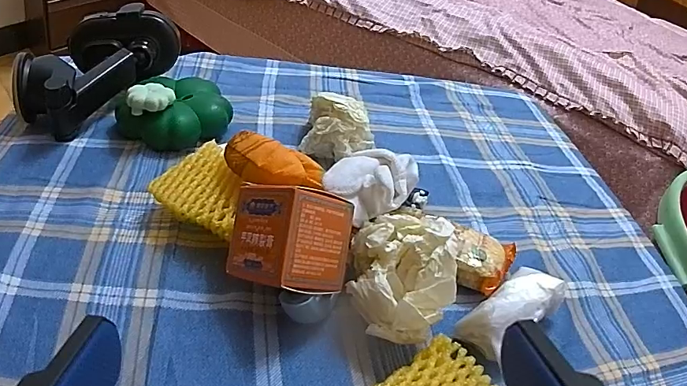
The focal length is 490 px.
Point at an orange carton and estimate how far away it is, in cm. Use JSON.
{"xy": [290, 235], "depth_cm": 22.4}
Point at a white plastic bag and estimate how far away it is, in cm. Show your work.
Location: (404, 254)
Endpoints: (356, 278), (454, 278)
Size in the image = 454 - 356 = 98 px
Real size: about 5.0 cm
Depth = focal length * real size / size in the image = 490 * 5.0 / 98 = 25.0 cm
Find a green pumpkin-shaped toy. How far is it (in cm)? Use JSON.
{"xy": [190, 115], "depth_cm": 36.4}
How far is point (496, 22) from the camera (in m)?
0.959
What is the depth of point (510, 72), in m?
0.885
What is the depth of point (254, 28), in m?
1.316
